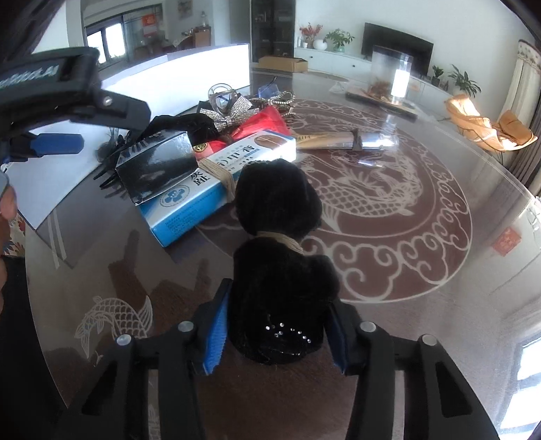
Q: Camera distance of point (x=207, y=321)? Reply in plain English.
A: In camera coordinates, point (x=207, y=321) has a depth of 80 mm.
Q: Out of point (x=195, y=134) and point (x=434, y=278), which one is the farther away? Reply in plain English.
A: Between point (x=195, y=134) and point (x=434, y=278), the more distant from the lens is point (x=195, y=134).
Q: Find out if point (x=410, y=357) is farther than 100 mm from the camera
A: no
